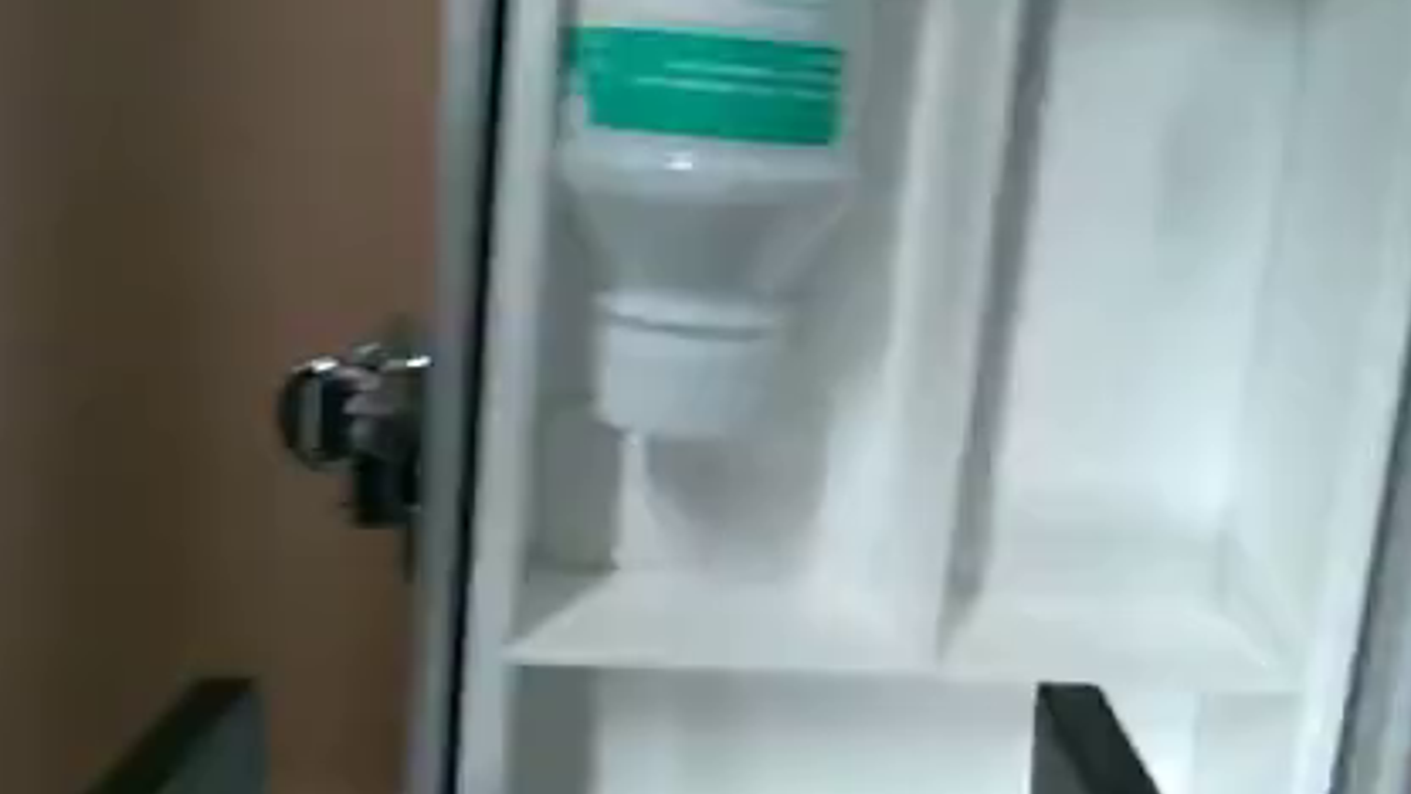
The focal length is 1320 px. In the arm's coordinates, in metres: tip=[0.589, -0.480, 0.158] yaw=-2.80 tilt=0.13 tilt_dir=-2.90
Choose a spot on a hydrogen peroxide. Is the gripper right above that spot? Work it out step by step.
Hydrogen peroxide: at (707, 55)
Spot straight below the gripper: (631, 510)
Gap right in the image ≈ 0.009 m
Gap up in the image ≈ 0.076 m
Image right, in the arm's axes = (cos(yaw), sin(yaw)) = (cos(-2.80), sin(-2.80)) = (-0.942, -0.335)
Image up, in the arm's axes = (-sin(yaw), cos(yaw)) = (0.335, -0.942)
Move = gap right · image right + gap up · image up = 0.009 · (-0.942, -0.335) + 0.076 · (0.335, -0.942) = (0.017, -0.075) m
Goal = tip + move = (0.589, -0.480) + (0.017, -0.075) = (0.606, -0.555) m
Length of the move = √(0.017² + (-0.075)²) = 0.077 m
Lined up (within 0.02 m)? 0.077 ≥ 0.02, so no
